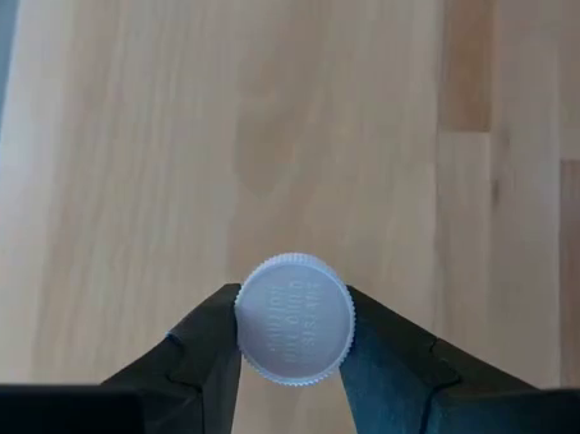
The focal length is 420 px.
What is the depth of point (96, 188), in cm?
18.1
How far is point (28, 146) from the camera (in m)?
0.190
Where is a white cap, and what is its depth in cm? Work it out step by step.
Location: (293, 304)
Edge pixels: (294, 253), (294, 384)
Apparent size = 384 - 253 = 131 px
Actual size ≈ 2.8 cm
Distance from the camera = focal length × actual size / apparent size = 420 × 2.8 / 131 = 9.0 cm
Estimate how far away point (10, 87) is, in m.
0.197
